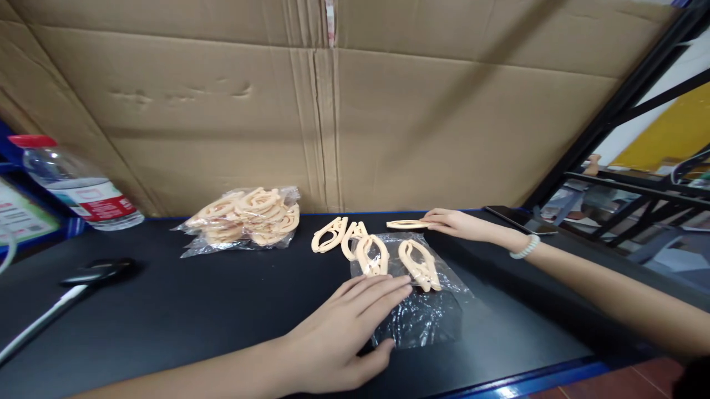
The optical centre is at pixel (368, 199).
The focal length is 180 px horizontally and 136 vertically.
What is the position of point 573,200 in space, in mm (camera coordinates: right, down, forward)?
(1956, 16, 1679)

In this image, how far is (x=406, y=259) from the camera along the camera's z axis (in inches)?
12.57

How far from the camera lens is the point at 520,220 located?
1.940 ft

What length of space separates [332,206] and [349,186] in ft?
0.290

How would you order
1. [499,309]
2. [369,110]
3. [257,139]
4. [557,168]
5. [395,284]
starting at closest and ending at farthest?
[395,284], [499,309], [369,110], [257,139], [557,168]

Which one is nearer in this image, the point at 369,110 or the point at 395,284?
the point at 395,284

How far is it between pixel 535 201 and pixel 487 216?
18.8 centimetres

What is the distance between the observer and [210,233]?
317 mm

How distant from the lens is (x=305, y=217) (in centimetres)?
44.3

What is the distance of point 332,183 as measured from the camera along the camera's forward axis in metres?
0.432

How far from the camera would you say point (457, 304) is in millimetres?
249

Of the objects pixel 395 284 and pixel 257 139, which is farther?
pixel 257 139

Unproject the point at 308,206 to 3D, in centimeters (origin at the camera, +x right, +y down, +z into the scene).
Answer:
(-16.0, 2.8, 47.5)

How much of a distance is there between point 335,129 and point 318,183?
0.553 ft

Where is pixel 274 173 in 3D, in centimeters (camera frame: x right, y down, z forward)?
(-22.4, -8.1, 42.1)

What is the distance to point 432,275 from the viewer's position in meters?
0.281

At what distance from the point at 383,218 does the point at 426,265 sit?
0.570 feet

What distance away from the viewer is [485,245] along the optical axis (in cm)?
38.1

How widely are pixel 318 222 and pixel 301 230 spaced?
0.143 feet

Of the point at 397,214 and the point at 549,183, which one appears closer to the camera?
the point at 397,214

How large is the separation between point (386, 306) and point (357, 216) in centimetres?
26.8

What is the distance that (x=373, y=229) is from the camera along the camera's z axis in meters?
0.412

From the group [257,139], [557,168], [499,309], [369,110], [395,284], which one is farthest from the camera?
[557,168]
